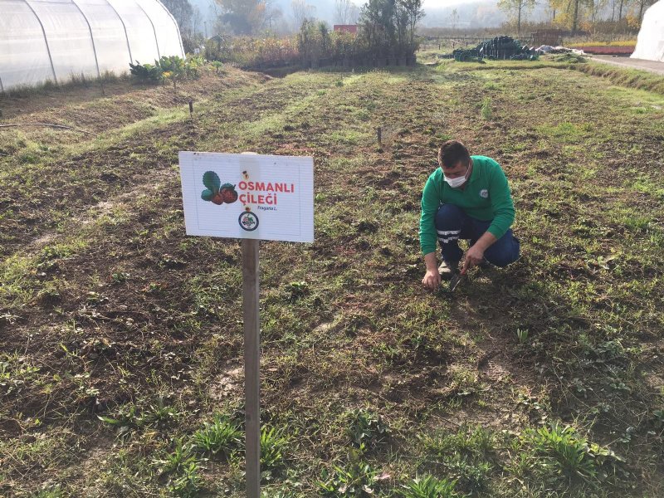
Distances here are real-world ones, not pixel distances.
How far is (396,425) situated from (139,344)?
1.85m

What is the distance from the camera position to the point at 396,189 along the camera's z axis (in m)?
5.78

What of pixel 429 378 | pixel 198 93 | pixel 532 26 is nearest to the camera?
pixel 429 378

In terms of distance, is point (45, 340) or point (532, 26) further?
point (532, 26)

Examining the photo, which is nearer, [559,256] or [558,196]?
[559,256]

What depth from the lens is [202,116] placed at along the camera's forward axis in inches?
433

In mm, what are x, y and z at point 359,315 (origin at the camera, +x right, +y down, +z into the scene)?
(213, 511, 3314)

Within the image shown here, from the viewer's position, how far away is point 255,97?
1390 centimetres

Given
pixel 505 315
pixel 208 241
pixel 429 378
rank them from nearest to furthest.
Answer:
pixel 429 378, pixel 505 315, pixel 208 241

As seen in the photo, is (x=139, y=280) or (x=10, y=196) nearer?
(x=139, y=280)

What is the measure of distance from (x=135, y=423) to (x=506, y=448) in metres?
2.02

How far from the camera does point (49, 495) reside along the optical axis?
2033mm

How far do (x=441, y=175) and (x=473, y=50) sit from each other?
26.5 metres

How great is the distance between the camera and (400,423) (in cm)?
242

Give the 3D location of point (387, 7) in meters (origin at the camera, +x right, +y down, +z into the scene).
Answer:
(3.00, -13.13, 23.53)

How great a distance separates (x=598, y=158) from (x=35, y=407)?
294 inches

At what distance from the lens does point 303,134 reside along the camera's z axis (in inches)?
348

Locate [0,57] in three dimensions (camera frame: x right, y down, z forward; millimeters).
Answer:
(-7601, -4386, 9938)

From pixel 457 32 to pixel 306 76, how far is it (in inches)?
1698

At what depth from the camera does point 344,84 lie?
666 inches

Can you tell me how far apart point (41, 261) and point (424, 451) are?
389 centimetres

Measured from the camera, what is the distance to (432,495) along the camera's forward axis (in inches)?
77.5

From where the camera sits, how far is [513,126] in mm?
8734
